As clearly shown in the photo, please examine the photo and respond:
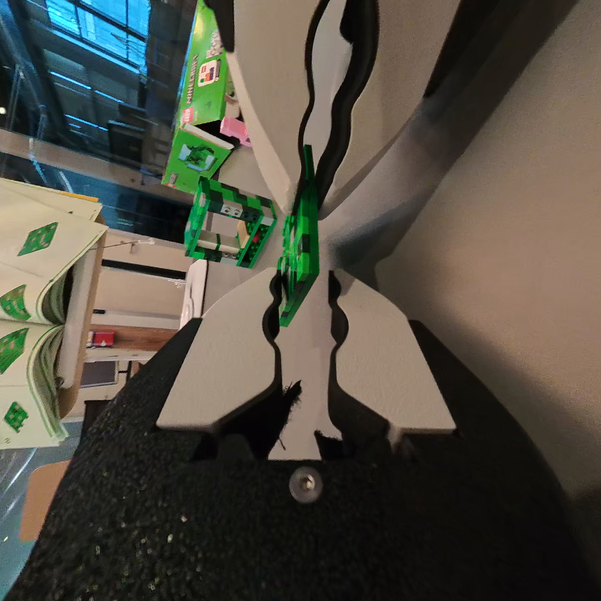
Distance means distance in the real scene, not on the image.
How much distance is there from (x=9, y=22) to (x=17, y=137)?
178.2 cm

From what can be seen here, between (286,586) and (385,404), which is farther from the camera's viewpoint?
(385,404)

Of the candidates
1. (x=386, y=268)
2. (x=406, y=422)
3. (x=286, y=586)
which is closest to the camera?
(x=286, y=586)

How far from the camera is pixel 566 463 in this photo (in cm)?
7.2

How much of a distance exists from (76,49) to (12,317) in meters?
5.612

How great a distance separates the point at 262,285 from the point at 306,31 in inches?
3.16

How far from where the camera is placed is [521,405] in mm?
82

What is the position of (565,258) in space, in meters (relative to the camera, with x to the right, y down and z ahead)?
(0.074, -0.012, 0.076)

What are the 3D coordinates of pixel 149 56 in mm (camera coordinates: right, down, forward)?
(-1963, -3201, 3543)

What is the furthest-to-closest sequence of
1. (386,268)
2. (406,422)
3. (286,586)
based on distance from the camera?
(386,268) > (406,422) > (286,586)

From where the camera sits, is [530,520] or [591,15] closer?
[530,520]

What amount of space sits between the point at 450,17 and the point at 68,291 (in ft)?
1.645

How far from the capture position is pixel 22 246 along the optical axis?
371 mm

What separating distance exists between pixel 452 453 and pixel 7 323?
1.684ft

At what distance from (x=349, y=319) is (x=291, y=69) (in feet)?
0.261

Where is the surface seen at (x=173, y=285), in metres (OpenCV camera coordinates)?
(-1.686, -0.213, 3.717)

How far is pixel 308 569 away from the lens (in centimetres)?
4.2

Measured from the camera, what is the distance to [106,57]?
3.884 m

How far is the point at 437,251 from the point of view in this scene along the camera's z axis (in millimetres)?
110

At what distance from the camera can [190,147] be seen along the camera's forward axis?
16.11 inches

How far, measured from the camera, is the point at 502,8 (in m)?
0.098

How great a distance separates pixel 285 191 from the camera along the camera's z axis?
106 mm
